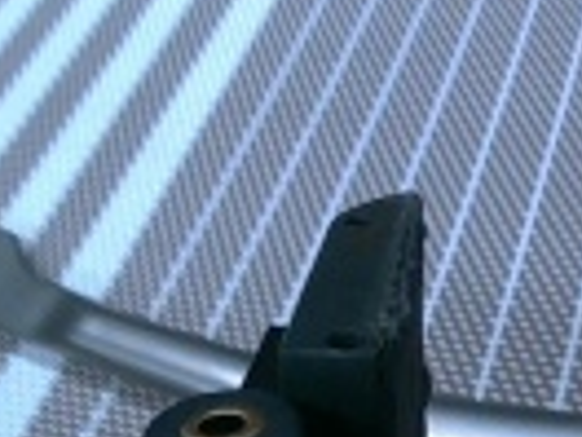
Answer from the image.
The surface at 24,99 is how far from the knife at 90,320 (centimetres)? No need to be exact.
8
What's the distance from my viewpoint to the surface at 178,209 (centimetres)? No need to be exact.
20
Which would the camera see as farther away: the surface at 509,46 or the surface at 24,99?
surface at 24,99
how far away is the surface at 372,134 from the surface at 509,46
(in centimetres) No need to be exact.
4
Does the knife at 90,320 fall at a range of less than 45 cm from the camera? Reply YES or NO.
YES.
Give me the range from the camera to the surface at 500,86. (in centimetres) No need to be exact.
19
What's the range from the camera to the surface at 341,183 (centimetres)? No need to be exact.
19
